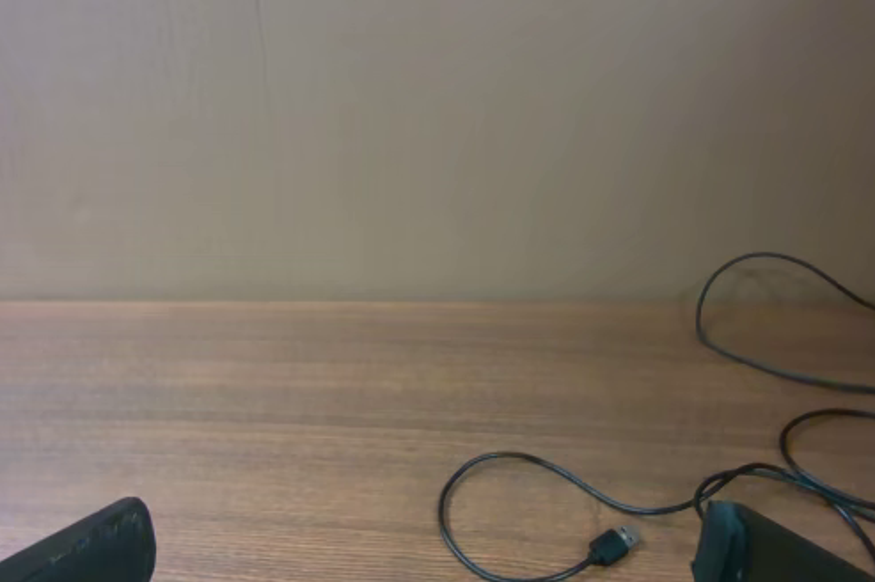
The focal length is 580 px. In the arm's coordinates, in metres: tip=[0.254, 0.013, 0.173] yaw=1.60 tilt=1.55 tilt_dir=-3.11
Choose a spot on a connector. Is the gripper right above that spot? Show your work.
Connector: pixel (614, 542)
Spot straight below the gripper: below the picture
Error right in the picture: about 0.095 m
Error up in the picture: about 0.165 m
Picture right, in the arm's axes = (cos(yaw), sin(yaw)) = (cos(1.60), sin(1.60)) = (-0.029, 1.000)
Picture up, in the arm's axes = (-sin(yaw), cos(yaw)) = (-1.000, -0.029)
Move = error right * picture right + error up * picture up = 0.095 * (-0.029, 1.000) + 0.165 * (-1.000, -0.029) = (-0.168, 0.090) m
New position = tip + move = (0.254, 0.013) + (-0.168, 0.090) = (0.086, 0.103) m
Length of the move = sqrt((-0.168)^2 + 0.090^2) = 0.191 m
Lined up (within 0.02 m)? 0.191 >= 0.02, so no
